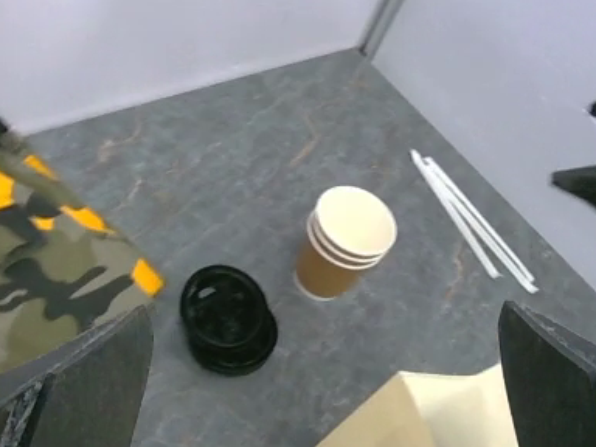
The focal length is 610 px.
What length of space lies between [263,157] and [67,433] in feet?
2.351

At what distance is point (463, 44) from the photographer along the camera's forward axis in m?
0.935

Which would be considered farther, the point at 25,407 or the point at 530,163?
the point at 530,163

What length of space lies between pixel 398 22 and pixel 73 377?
992 mm

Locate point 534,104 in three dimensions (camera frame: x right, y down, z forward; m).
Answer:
(0.350, -0.175, 0.886)

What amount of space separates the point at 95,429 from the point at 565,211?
0.911m

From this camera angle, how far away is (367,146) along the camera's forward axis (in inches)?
35.18

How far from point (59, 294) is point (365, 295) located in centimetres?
34.0

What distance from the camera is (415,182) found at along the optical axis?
2.886 feet

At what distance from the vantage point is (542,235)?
3.087 ft

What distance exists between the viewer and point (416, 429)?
13.37 inches

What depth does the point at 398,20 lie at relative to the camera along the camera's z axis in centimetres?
100.7

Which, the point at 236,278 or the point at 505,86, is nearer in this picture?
the point at 236,278

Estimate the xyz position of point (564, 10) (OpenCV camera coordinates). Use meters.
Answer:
(0.360, -0.288, 0.809)

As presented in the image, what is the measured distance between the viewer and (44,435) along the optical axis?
95mm

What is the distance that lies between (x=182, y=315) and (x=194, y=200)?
0.613ft

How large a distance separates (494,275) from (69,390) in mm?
777

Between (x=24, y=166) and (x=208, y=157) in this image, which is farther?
(x=208, y=157)

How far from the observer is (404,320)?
72.2 cm

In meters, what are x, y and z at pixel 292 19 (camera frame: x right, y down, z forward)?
(-0.007, -0.293, 0.886)

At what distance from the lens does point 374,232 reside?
627 millimetres

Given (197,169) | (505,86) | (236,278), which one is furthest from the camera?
(505,86)

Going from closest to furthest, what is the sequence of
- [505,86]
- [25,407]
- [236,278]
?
1. [25,407]
2. [236,278]
3. [505,86]
